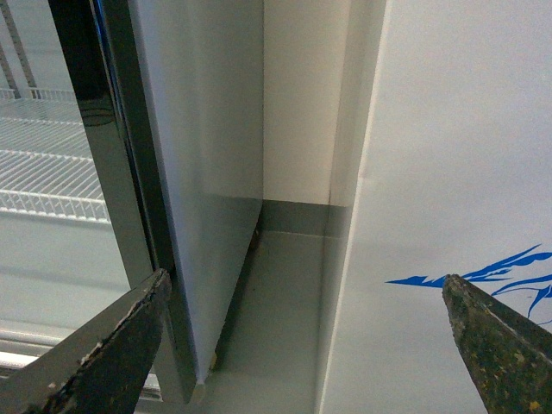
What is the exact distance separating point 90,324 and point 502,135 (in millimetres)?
235

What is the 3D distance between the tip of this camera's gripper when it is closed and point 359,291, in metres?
0.205

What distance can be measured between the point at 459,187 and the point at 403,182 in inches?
1.47

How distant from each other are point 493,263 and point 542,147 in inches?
3.73

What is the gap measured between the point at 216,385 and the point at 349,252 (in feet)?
1.338

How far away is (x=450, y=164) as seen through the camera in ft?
0.732

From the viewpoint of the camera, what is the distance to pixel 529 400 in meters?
0.070

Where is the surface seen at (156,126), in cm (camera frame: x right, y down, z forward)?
(-9.7, -7.0, 28.0)

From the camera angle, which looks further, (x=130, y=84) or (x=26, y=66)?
(x=26, y=66)

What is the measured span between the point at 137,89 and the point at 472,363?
26.6 cm

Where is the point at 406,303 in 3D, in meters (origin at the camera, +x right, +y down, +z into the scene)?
(0.111, 0.078, 0.292)

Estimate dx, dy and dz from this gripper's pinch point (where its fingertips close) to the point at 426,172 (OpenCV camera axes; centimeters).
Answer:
(9.1, -4.8, 12.6)

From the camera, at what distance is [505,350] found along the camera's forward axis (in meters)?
0.075

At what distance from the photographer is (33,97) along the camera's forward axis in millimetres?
759

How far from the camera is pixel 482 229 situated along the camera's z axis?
247mm

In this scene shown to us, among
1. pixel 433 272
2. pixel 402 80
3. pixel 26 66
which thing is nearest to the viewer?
pixel 402 80

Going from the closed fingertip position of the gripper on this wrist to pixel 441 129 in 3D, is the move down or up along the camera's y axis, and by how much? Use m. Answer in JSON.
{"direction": "up", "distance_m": 0.072}

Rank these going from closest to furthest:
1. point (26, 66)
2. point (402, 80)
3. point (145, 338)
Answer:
point (145, 338), point (402, 80), point (26, 66)

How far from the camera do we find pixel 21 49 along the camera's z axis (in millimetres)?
716

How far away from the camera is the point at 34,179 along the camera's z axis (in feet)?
1.744

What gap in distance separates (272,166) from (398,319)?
55.0 centimetres

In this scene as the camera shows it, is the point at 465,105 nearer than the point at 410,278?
Yes

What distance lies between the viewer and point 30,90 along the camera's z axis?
75.2 centimetres

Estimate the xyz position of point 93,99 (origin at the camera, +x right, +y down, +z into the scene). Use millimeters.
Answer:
(-130, -80, 243)

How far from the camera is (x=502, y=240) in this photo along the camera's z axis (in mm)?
249

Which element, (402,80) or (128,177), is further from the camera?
(128,177)

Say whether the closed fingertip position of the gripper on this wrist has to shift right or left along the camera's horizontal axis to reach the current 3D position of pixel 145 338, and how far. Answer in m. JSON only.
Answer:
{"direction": "left", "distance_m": 0.041}
